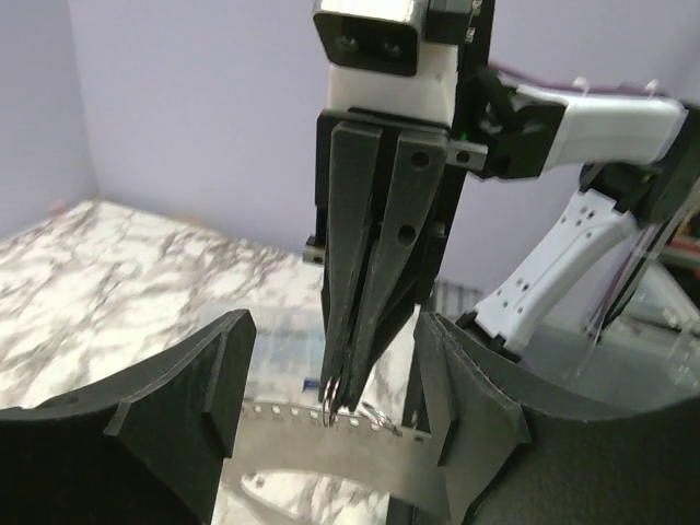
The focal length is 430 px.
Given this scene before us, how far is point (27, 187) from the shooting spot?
747mm

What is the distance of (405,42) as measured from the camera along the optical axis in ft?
0.537

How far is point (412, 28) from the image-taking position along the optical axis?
15.6 centimetres

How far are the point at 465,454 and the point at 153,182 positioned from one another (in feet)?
3.018

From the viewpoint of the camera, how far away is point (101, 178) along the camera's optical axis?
0.899 metres

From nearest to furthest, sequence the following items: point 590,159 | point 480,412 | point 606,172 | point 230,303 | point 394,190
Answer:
1. point 480,412
2. point 394,190
3. point 590,159
4. point 606,172
5. point 230,303

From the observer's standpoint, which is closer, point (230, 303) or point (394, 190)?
point (394, 190)

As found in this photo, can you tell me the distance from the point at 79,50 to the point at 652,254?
41.52 inches

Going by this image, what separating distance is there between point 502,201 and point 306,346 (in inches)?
16.66

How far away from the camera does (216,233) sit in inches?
33.89

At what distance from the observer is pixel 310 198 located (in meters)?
0.817

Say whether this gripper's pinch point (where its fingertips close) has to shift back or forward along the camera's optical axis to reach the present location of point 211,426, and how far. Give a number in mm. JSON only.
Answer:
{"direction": "back", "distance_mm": 42}

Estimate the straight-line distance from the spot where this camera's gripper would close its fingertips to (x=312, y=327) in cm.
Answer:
48.7

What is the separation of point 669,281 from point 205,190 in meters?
1.117

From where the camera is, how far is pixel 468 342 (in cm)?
11.1

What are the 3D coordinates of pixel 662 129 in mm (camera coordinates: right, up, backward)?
(281, 126, -385)

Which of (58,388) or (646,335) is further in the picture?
(646,335)

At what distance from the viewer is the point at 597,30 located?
22.92 inches

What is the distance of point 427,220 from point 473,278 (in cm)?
66.4

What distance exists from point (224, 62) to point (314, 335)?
48.7cm

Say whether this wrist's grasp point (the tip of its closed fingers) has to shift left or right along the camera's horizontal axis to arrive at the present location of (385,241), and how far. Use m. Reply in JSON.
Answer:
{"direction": "right", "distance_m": 0.021}

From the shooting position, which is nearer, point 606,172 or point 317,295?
point 606,172

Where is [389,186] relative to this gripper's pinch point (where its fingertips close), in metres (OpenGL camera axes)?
(0.023, 0.054, -0.038)

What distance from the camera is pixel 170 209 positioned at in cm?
89.8

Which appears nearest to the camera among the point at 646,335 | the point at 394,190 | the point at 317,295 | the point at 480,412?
the point at 480,412

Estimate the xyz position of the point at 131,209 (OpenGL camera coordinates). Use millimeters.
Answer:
(-458, 120, -879)

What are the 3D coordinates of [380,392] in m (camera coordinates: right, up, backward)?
(0.037, -0.173, -0.596)
